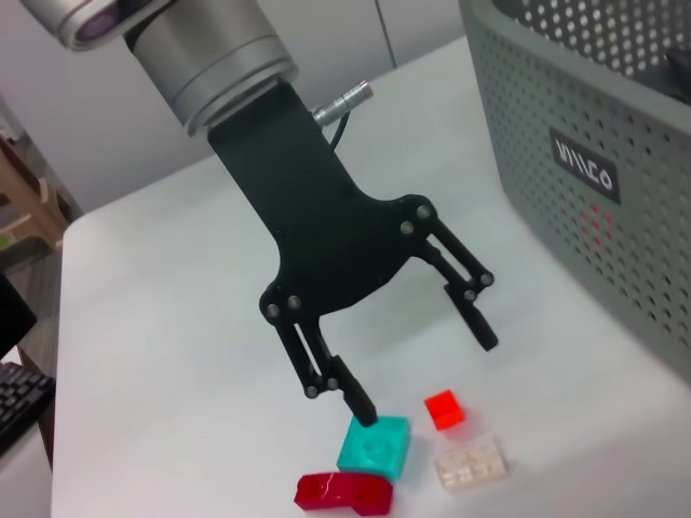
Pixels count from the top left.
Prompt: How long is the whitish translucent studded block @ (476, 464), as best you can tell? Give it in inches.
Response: 1.2 inches

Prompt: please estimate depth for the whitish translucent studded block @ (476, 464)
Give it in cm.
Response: 31.8 centimeters

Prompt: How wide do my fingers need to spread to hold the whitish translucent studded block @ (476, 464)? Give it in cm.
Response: 1.8 centimeters

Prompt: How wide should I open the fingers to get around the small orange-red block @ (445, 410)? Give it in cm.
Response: 1.6 centimeters

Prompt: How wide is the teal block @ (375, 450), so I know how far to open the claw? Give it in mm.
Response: 32 millimeters

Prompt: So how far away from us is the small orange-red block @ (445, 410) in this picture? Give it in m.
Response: 0.336 meters

